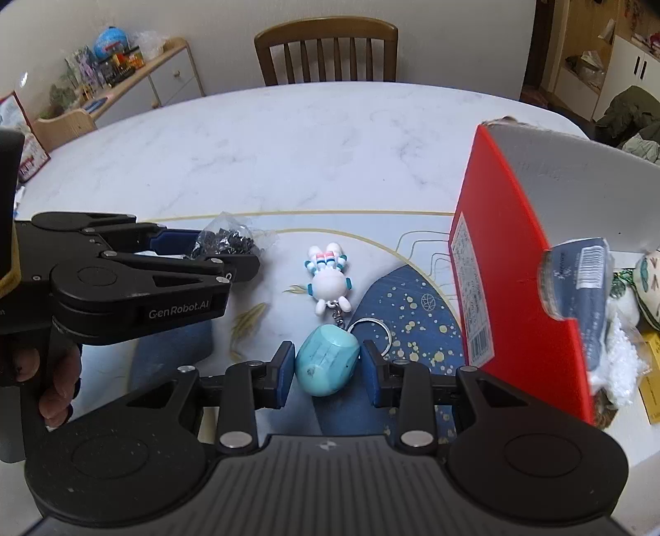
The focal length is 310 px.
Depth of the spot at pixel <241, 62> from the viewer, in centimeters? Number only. 92.3
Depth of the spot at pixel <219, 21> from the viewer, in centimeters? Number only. 76.8
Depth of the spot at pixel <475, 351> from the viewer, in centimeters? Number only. 16.5
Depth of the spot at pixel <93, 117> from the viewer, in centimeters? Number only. 49.9
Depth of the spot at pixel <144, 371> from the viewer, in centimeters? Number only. 19.4
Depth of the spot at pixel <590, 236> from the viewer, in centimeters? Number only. 19.9
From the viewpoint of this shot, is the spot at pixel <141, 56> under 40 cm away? No.
